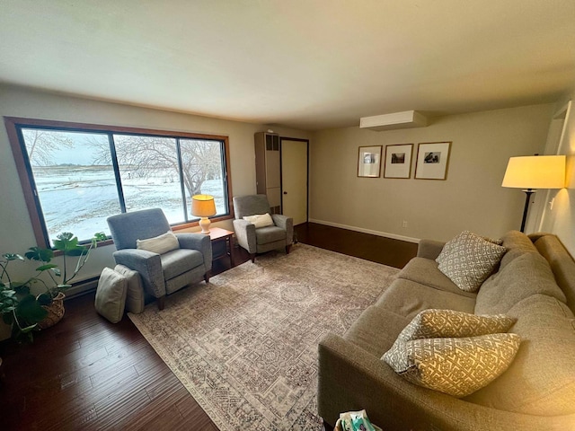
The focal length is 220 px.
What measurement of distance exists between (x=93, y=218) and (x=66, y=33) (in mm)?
2052

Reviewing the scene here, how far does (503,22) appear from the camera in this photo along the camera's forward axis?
1.16 m

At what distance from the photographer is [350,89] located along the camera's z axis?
222 cm

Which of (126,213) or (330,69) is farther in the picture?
(126,213)

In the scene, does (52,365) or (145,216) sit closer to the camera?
(52,365)

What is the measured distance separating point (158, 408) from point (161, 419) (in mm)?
86

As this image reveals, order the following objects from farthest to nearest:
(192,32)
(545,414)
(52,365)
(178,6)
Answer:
(52,365) → (192,32) → (178,6) → (545,414)

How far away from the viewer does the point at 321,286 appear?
105 inches

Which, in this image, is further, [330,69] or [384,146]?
[384,146]

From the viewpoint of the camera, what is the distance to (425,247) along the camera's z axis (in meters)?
2.37

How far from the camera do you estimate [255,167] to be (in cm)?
420

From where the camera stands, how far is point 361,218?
15.5 ft

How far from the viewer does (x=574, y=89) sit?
2.16m

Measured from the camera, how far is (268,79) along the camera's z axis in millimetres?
1940

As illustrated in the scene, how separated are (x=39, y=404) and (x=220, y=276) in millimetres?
1743

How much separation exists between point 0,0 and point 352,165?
4.54 metres

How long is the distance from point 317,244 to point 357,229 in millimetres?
1276

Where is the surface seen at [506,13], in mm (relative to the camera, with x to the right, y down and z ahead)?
(1074, -995, 1084)

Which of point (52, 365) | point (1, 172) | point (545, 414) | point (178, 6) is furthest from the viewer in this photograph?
point (1, 172)

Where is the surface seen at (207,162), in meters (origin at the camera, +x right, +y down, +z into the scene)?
(-1.29, -0.87, 3.58)

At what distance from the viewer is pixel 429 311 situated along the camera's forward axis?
1.01 m

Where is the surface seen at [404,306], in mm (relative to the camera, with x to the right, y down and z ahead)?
(840, 653, 1581)

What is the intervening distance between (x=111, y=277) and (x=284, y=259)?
83.2 inches
